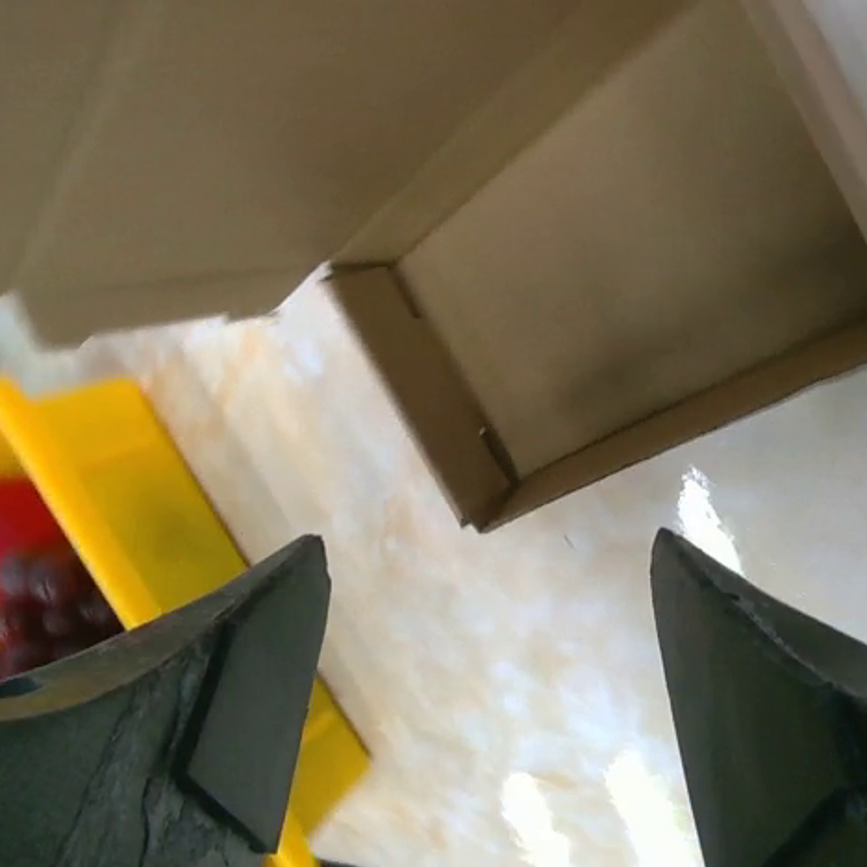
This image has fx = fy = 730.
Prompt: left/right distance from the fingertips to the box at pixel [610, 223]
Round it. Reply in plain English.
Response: The lateral shift required before the jaws line up with the box at pixel [610, 223] is 0.03 metres to the right.

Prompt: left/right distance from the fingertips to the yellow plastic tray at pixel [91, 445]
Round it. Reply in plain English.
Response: The lateral shift required before the jaws line up with the yellow plastic tray is 0.17 metres to the left.

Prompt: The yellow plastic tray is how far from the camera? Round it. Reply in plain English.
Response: The camera sees the yellow plastic tray at a depth of 0.31 metres.

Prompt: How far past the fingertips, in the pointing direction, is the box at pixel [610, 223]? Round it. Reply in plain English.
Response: The along-axis distance from the fingertips to the box at pixel [610, 223] works out to 0.08 metres.

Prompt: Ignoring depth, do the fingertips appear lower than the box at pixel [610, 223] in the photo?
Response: Yes.

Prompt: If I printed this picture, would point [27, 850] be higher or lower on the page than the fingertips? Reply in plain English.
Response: Point [27, 850] is lower in the picture.

